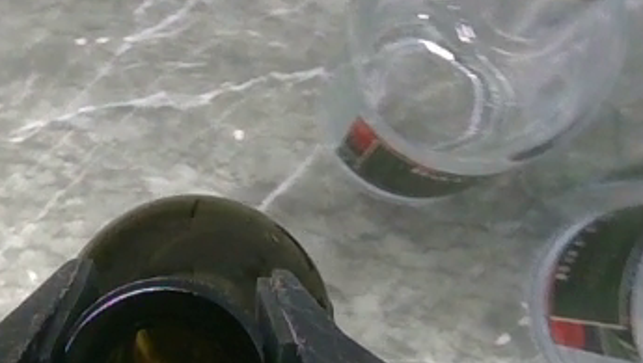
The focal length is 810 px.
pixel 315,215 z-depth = 40.1 centimeters.
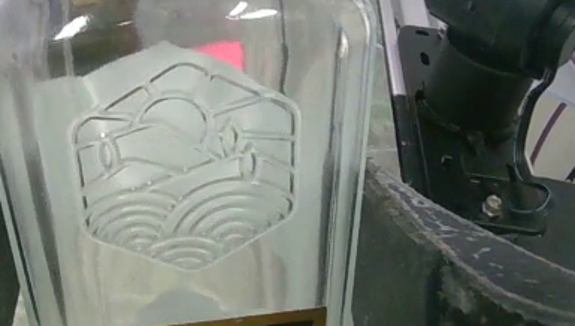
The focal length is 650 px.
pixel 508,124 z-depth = 43.4 centimeters.
